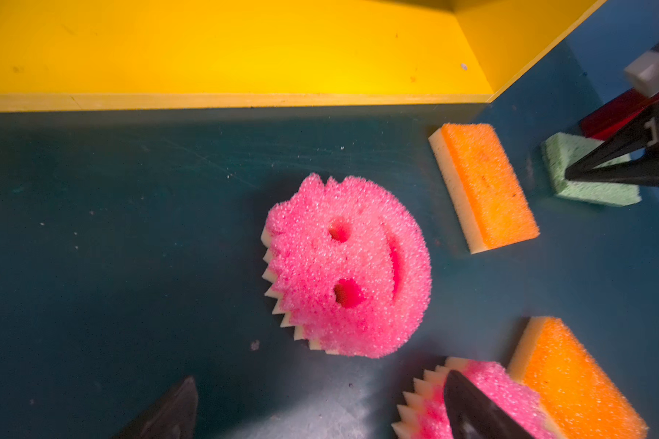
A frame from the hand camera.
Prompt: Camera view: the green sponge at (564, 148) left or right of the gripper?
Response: Pretty sure it's right.

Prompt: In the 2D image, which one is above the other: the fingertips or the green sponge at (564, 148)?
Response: In the 2D image, the green sponge at (564, 148) is above the fingertips.

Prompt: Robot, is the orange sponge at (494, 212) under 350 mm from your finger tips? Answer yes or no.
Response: yes

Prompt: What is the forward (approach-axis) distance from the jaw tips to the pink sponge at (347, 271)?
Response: The pink sponge at (347, 271): 53 mm.

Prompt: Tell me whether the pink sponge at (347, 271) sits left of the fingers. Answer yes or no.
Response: no

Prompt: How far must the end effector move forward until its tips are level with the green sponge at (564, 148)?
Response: 243 mm forward.

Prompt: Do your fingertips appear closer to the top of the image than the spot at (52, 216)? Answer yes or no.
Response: No.

